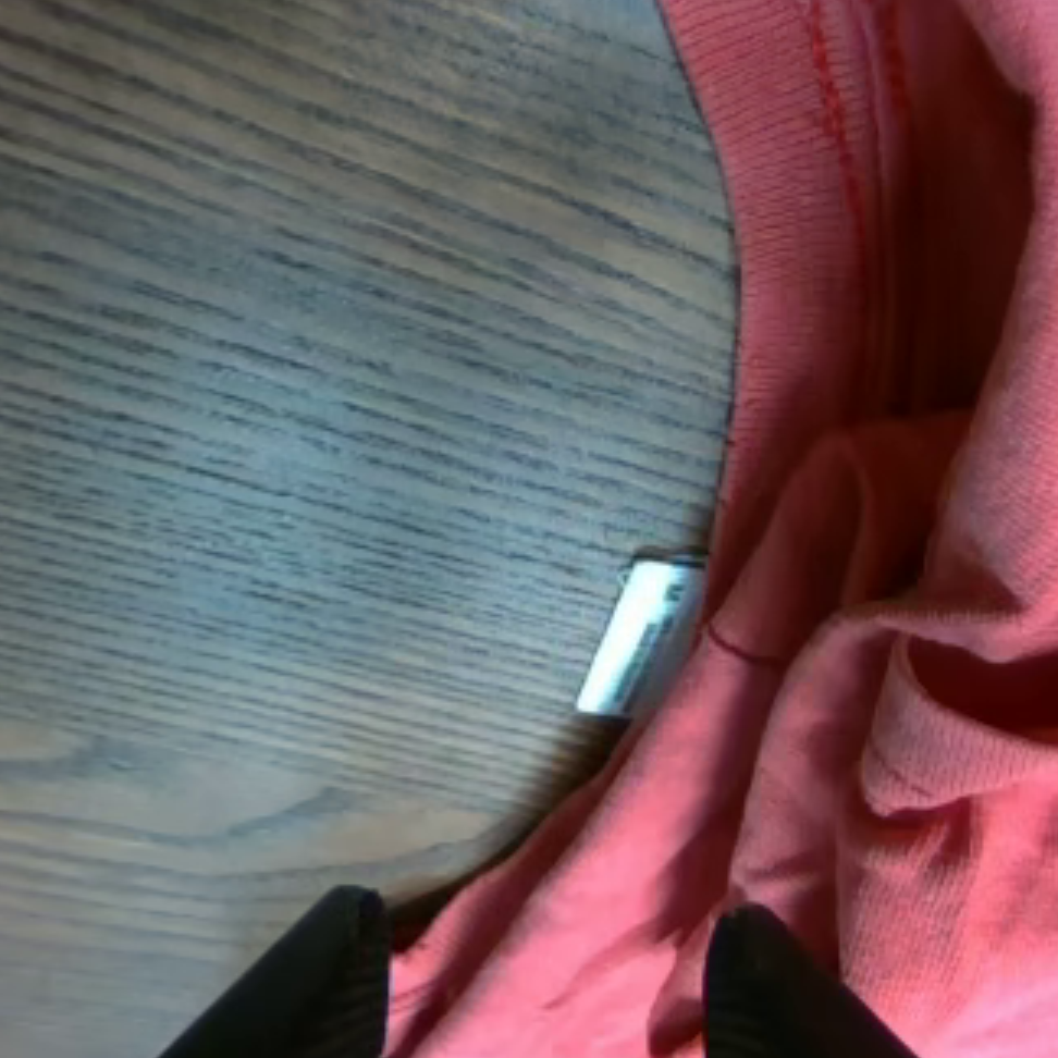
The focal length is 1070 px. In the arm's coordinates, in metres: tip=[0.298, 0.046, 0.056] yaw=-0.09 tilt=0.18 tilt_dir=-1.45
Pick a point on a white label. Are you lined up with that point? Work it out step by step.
White label: pixel (651, 628)
Going straight down, the gripper lands at: (533, 527)
Gap right in the image ~ 0.019 m
Gap up in the image ~ -0.019 m
Image right, in the arm's axes = (cos(yaw), sin(yaw)) = (cos(-0.09), sin(-0.09)) = (0.996, -0.090)
Image up, in the arm's axes = (-sin(yaw), cos(yaw)) = (0.090, 0.996)
Move = gap right * image right + gap up * image up = 0.019 * (0.996, -0.090) + (-0.019) * (0.090, 0.996) = (0.017, -0.021) m
New position = tip + move = (0.298, 0.046) + (0.017, -0.021) = (0.315, 0.025) m
Distance to move = sqrt(0.017**2 + (-0.021)**2) = 0.027 m
Lined up (within 0.02 m)? 0.027 >= 0.02, so no
